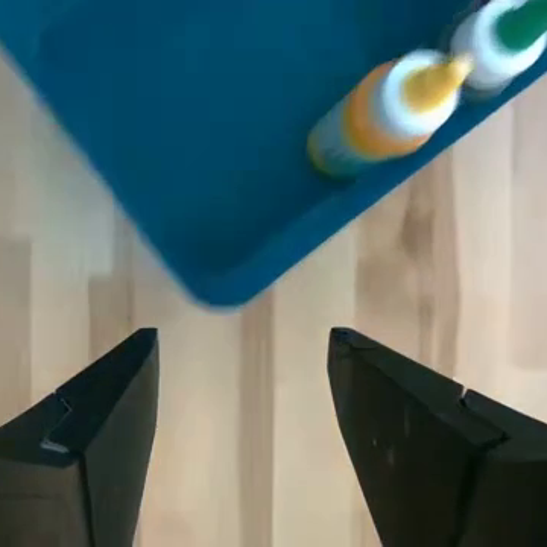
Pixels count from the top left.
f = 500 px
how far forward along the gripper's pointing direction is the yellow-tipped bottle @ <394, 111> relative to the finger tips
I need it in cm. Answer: 8.5 cm along the approach axis.
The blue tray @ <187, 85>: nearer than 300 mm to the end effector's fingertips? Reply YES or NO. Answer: YES
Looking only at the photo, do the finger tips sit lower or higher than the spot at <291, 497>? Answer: The finger tips are higher in the photo.
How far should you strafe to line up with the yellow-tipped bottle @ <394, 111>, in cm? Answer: Just about 5.5 cm right.
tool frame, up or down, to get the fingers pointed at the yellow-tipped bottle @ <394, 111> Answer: You'd move up.
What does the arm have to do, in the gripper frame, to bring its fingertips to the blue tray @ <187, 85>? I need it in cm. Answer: The gripper should go 2.1 cm left, 5.6 cm up and 18.7 cm forward.
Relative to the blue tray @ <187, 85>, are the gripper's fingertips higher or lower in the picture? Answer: In the picture, the gripper's fingertips appear lower than the blue tray @ <187, 85>.
